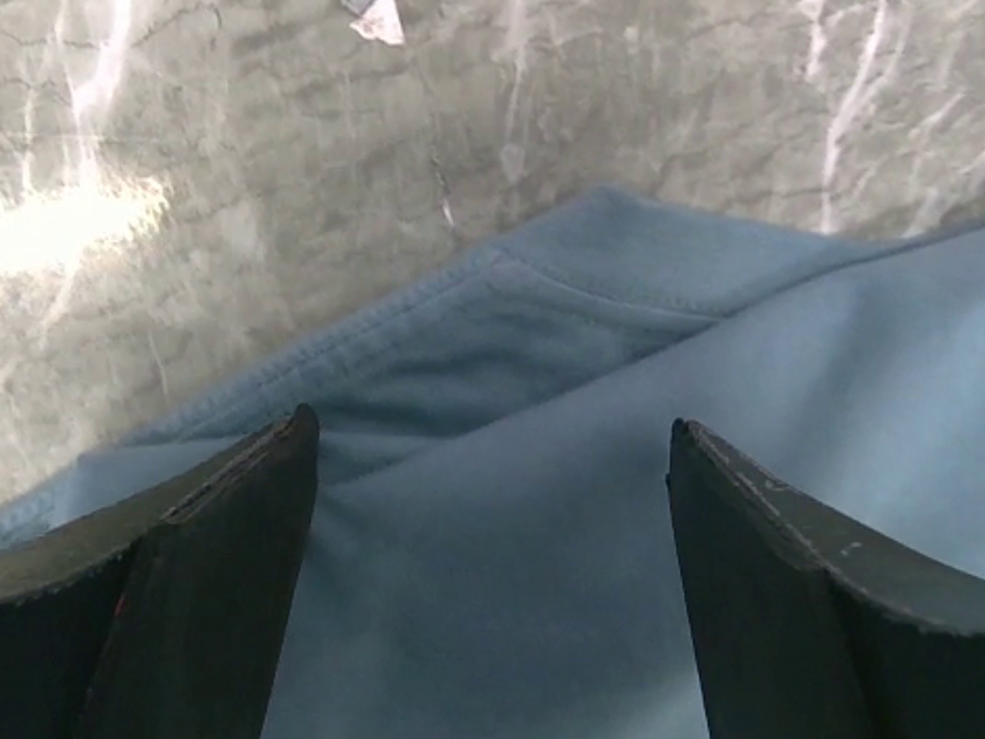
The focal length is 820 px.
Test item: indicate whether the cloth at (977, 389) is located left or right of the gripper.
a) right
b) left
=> a
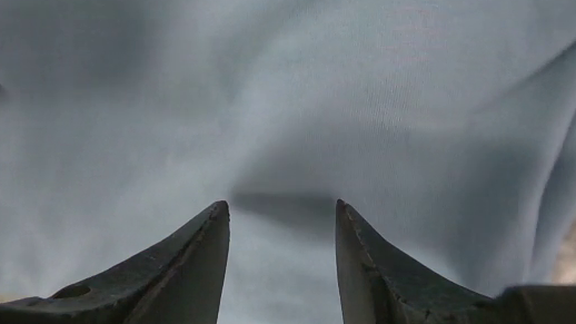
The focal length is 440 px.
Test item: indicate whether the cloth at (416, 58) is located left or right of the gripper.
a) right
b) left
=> a
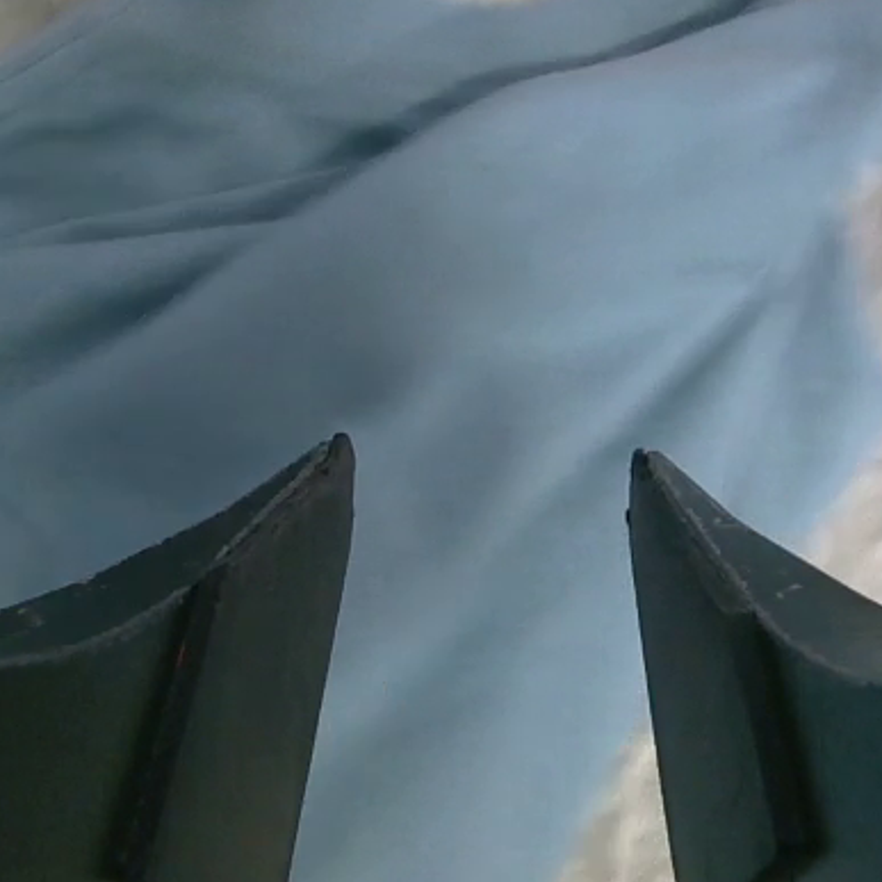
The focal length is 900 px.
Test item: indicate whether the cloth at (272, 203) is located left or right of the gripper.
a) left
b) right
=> a
